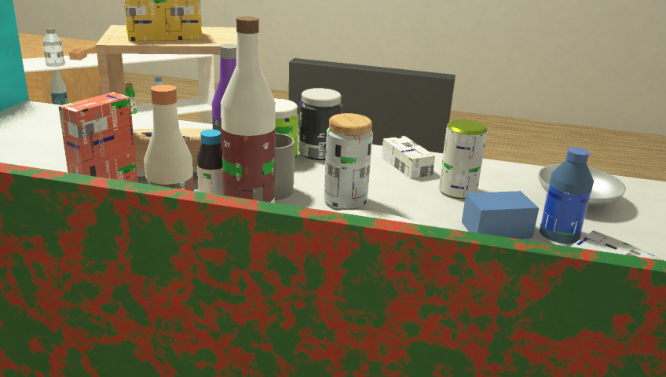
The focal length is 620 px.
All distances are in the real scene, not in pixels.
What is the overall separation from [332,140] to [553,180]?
1.089 feet

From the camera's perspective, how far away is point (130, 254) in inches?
24.78

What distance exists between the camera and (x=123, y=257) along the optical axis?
0.63 m

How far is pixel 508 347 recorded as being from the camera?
0.57 metres

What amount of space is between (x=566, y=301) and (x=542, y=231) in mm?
427

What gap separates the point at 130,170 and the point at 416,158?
0.48m

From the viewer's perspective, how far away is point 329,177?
3.226ft

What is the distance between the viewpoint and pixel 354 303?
59.3 cm

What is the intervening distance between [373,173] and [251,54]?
0.38 meters

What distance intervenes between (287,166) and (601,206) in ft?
1.70

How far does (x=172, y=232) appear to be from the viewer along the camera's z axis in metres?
0.61

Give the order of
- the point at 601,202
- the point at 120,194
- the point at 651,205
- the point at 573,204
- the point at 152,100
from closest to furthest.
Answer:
the point at 120,194 < the point at 152,100 < the point at 573,204 < the point at 601,202 < the point at 651,205

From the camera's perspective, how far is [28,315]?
2.288ft

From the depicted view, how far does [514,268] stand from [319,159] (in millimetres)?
674

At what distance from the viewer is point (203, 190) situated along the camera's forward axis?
3.117 ft

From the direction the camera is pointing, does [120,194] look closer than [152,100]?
Yes

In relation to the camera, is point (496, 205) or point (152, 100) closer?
point (152, 100)

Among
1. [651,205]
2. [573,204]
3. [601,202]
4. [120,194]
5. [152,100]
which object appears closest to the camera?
[120,194]

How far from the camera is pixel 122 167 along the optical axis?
3.006ft

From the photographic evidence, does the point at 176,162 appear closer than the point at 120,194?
No

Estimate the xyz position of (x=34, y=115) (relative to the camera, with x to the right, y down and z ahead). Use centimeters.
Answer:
(-63.5, -15.6, 132.7)

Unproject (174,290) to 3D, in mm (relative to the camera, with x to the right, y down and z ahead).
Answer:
(-161, 104, 636)

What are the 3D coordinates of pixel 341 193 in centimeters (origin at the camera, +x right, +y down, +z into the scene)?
(1.3, 0.8, 98.1)
